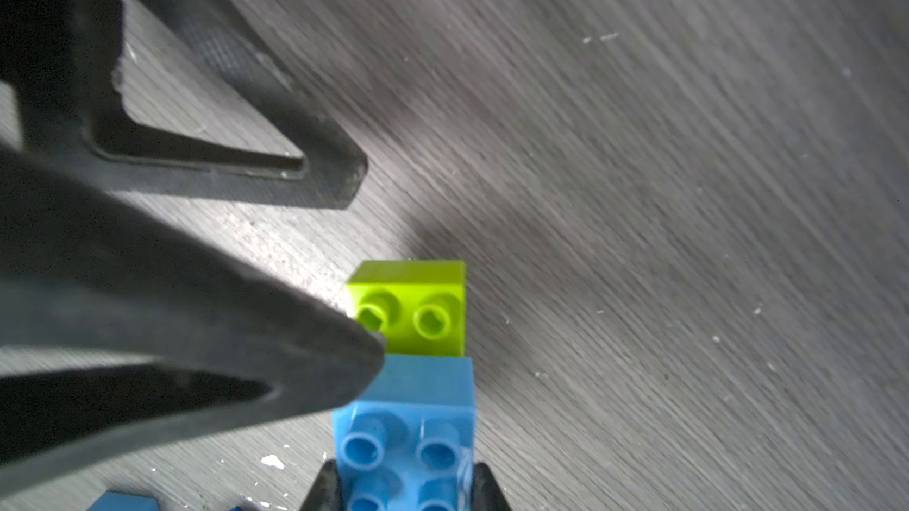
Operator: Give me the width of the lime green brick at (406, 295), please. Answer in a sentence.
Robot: In reality, the lime green brick at (406, 295) is 27 millimeters wide.
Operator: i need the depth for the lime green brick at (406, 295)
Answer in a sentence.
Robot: The distance between the lens and the lime green brick at (406, 295) is 87 millimeters.
